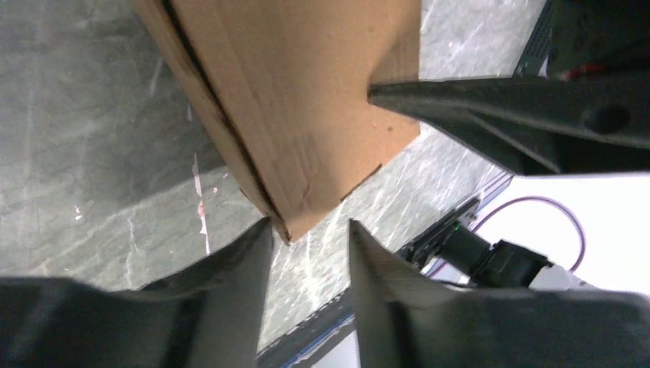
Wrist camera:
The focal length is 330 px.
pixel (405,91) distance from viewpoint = 12.6cm
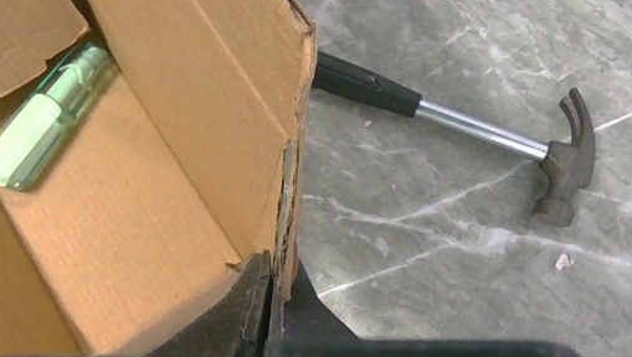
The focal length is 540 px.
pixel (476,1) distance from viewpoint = 29.1cm
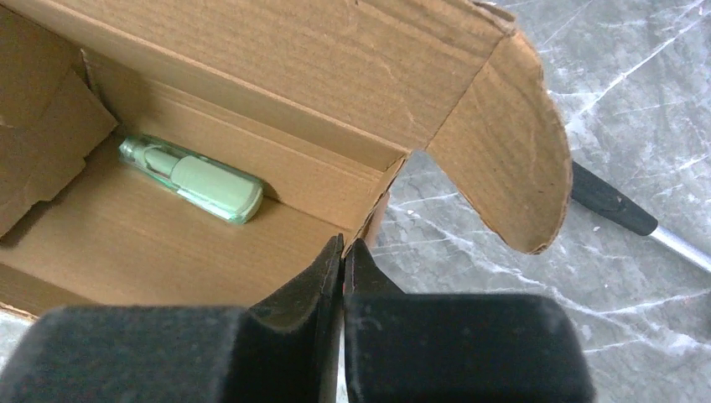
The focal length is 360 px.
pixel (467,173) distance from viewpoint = 8.8cm
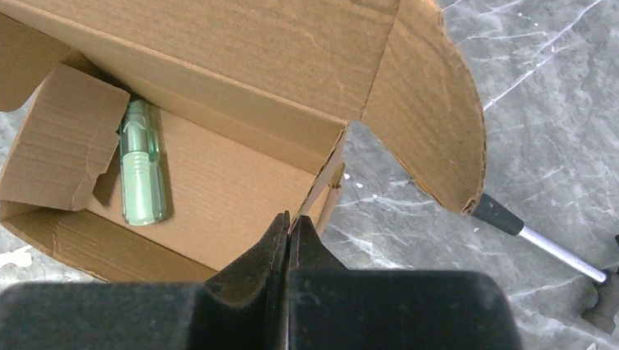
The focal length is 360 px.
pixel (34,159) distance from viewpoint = 20.7cm
